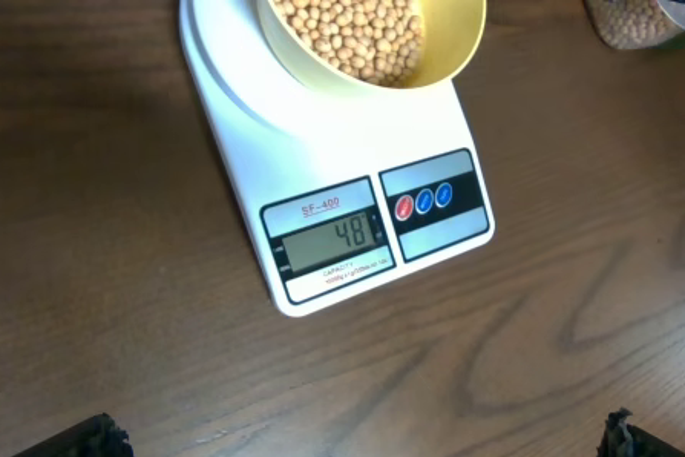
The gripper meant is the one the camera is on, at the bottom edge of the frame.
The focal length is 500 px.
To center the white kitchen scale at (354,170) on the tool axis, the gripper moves 0.7cm to the left and 0.1cm up.
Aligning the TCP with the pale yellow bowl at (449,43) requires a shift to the right.
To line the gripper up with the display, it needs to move 2.7cm to the left.
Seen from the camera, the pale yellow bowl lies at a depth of 26.4cm.
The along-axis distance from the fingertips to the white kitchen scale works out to 20.9cm.
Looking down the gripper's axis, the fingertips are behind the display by 18.1cm.
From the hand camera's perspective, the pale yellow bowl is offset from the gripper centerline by 6.7cm up.
